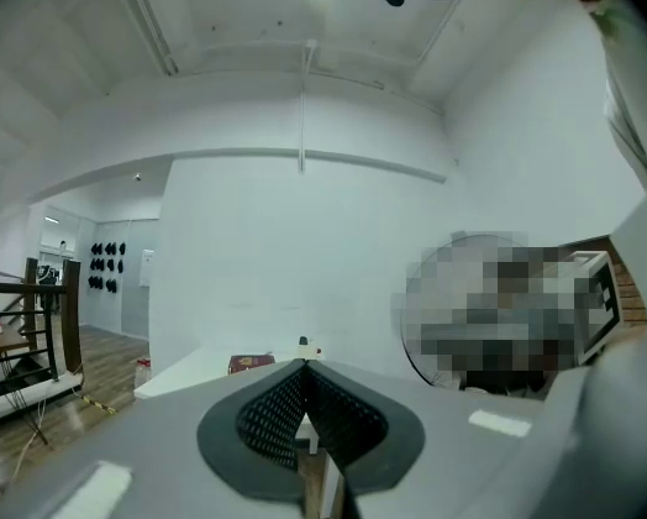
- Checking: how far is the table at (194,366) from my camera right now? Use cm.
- Roughly 67.9 cm from the viewpoint.
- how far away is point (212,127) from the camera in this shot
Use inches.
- 45.1 in, roughly.
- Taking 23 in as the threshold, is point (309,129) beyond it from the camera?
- yes
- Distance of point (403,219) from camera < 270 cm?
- yes
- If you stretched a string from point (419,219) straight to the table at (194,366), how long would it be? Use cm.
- My estimate is 171.5 cm.
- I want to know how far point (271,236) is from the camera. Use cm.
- 114.3 cm or so.
